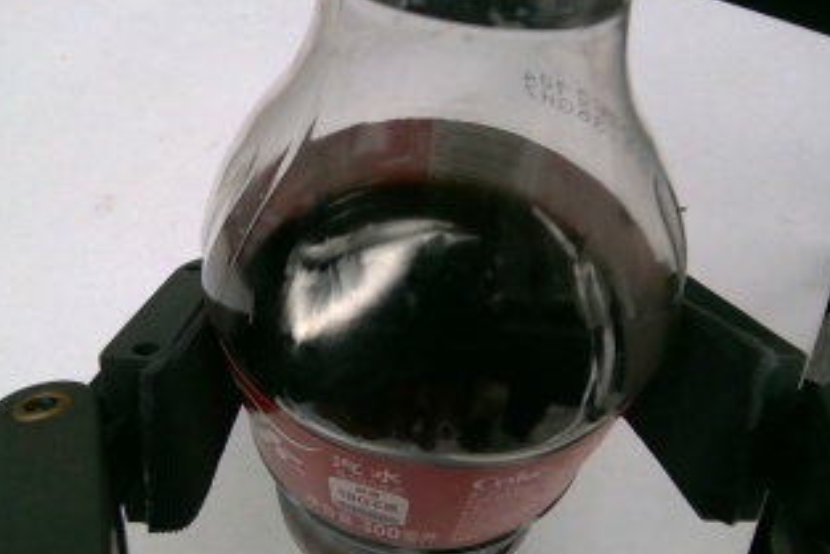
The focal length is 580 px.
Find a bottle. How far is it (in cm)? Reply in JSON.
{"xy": [441, 269], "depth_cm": 6.5}
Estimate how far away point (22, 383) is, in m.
0.20
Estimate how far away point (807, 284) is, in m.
0.25
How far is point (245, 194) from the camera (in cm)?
7.4
